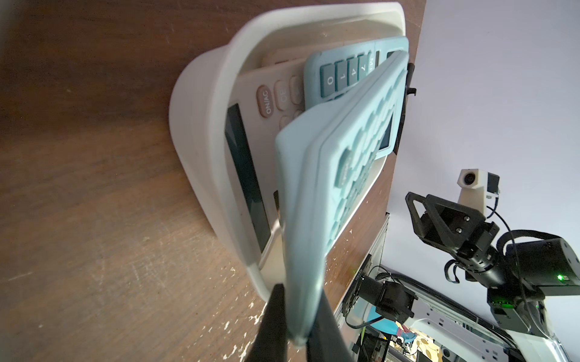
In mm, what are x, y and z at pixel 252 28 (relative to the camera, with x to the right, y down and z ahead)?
(-14, -48, 69)

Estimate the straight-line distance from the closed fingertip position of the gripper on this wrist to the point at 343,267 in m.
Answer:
0.431

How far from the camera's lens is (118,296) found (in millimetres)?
117

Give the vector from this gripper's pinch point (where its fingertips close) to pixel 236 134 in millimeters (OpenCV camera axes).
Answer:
(-31, -73, 18)

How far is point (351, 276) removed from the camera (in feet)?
1.856

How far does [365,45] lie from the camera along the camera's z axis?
0.159 m

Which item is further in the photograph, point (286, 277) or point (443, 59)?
point (443, 59)

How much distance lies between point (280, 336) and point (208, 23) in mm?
151

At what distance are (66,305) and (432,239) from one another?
0.413 meters

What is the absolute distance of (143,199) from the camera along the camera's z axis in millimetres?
116

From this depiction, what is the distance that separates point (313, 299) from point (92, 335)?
135mm

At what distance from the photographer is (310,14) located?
0.294 feet

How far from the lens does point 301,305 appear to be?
63mm

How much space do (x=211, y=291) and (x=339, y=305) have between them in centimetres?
47.0

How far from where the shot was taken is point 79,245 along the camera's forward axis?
0.323ft

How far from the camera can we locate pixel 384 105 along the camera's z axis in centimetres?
9.8

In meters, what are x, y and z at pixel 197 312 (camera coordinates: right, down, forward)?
(-0.077, 0.103, 0.166)

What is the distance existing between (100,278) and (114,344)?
46mm

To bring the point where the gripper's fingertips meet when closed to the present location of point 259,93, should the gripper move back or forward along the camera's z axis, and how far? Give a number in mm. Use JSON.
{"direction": "forward", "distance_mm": 25}

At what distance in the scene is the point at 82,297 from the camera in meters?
0.104

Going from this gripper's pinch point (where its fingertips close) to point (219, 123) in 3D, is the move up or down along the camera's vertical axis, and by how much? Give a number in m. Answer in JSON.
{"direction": "up", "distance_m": 0.068}

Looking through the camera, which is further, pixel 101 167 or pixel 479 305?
pixel 479 305

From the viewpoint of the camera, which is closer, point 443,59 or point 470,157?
point 443,59

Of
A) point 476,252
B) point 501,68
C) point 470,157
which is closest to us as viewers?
point 476,252

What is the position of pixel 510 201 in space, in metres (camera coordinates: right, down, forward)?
(0.608, 0.059, 0.564)

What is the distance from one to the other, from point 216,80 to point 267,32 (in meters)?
0.027

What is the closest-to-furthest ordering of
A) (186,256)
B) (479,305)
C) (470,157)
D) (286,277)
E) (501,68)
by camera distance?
(286,277) < (186,256) < (501,68) < (470,157) < (479,305)
